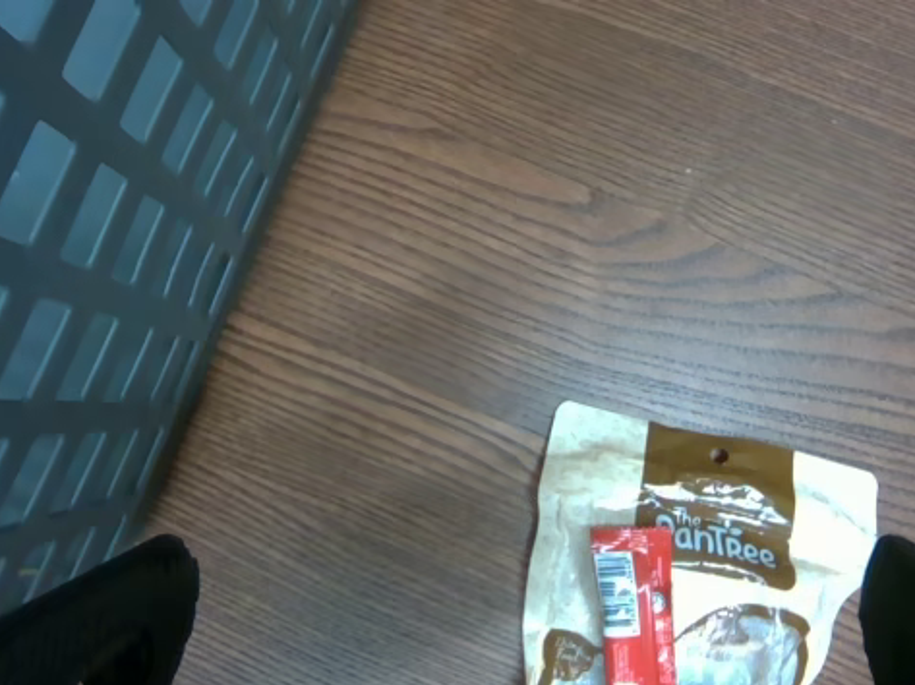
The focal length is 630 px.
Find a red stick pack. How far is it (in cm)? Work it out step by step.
Pixel: (629, 548)
Opposite edges: (604, 613), (670, 611)
Size in pixels = √((670 − 604)² + (613 − 611)²) = 66 px
Actual size ≈ 2.7 cm
Distance = focal length × actual size ÷ size in pixels = 630 × 2.7 ÷ 66 = 25.8 cm
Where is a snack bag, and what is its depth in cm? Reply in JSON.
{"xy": [768, 511], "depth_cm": 27.7}
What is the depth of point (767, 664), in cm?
26.7
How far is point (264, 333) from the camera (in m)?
0.297
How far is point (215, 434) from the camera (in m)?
0.291
